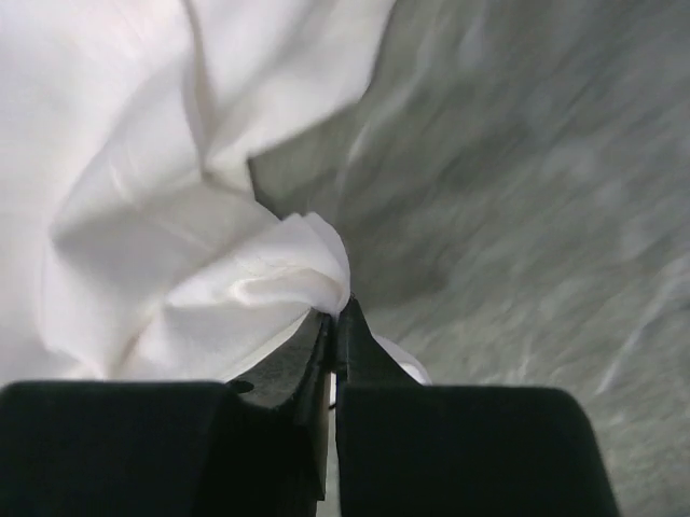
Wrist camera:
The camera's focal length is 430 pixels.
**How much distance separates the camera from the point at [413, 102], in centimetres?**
I'd estimate 15.1 cm.

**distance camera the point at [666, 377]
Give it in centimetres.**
That's 21.1 cm.

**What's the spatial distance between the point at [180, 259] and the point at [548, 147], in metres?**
I'd say 0.155 m.

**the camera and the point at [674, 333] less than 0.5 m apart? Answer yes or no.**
Yes.

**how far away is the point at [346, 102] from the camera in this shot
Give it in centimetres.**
The camera is 15.2 cm from the point at [346, 102].

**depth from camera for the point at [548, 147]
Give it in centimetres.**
I'd estimate 15.6 cm.

